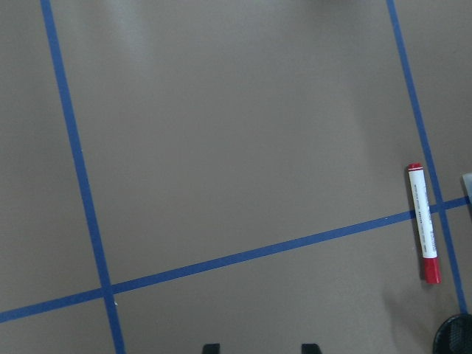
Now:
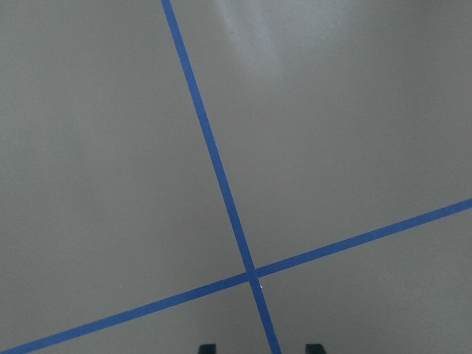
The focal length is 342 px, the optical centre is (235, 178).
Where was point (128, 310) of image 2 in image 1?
out of view
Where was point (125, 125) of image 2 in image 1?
out of view
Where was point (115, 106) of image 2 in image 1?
out of view
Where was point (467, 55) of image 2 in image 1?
[351, 88]
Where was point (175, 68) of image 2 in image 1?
[44, 61]
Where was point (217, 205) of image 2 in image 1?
[76, 215]
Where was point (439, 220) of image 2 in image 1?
[303, 247]
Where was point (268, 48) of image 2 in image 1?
[151, 53]
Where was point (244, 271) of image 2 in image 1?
[99, 286]
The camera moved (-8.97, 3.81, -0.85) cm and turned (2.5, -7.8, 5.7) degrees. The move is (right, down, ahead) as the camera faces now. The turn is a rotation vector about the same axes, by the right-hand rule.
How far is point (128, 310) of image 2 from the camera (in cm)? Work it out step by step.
In image 1: out of view, so can't triangulate
Depth by eye: about 37.1 cm
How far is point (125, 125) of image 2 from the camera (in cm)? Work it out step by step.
In image 1: out of view, so can't triangulate
Depth by eye: about 38.7 cm
